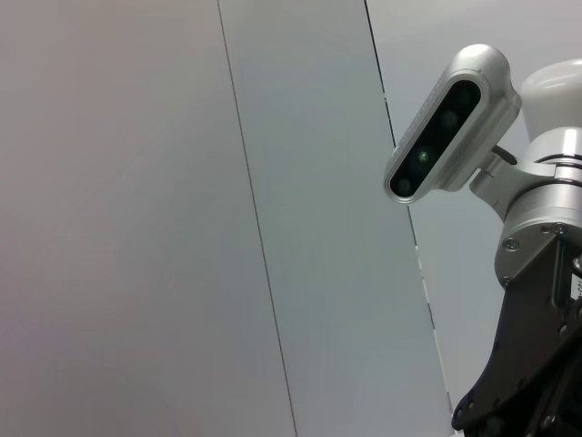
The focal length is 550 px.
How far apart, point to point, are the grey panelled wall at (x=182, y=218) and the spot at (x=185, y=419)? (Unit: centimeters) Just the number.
20.0
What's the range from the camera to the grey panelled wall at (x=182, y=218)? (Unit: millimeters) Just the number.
583
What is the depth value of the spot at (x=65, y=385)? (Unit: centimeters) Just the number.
46.1
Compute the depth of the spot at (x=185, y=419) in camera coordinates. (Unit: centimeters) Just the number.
54.4
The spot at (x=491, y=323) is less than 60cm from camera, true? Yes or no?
No.
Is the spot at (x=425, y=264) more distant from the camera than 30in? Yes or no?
Yes.
